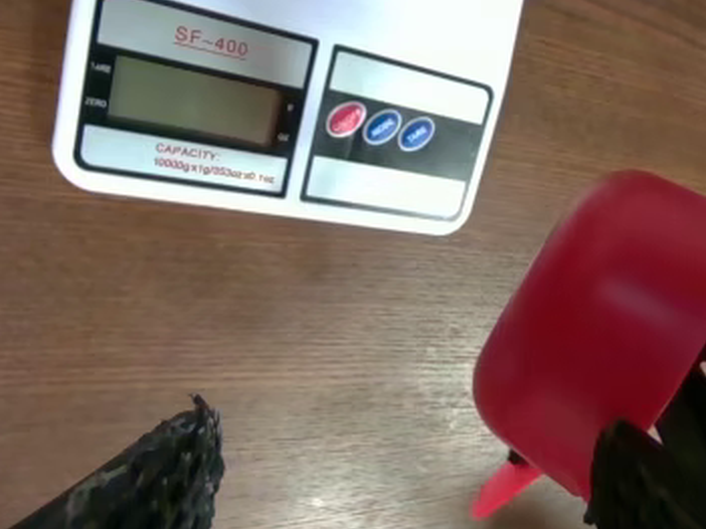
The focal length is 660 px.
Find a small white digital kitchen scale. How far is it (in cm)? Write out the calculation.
Location: (288, 59)
Endpoints: (73, 7), (508, 65)
Apparent size = sqrt((508 - 73)^2 + (65 - 7)^2) = 439 px
Real size ≈ 15.2 cm
Distance = focal length * real size / apparent size = 660 * 15.2 / 439 = 22.9 cm
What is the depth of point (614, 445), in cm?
9.3
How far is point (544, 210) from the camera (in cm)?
30.8
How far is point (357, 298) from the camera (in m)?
0.27
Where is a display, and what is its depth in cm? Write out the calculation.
Location: (171, 97)
Endpoints: (113, 85), (276, 118)
Apparent size = sqrt((276 - 113)^2 + (118 - 85)^2) = 166 px
Real size ≈ 5.1 cm
Distance = focal length * real size / apparent size = 660 * 5.1 / 166 = 20.3 cm
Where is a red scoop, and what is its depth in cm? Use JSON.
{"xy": [614, 308], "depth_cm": 11.3}
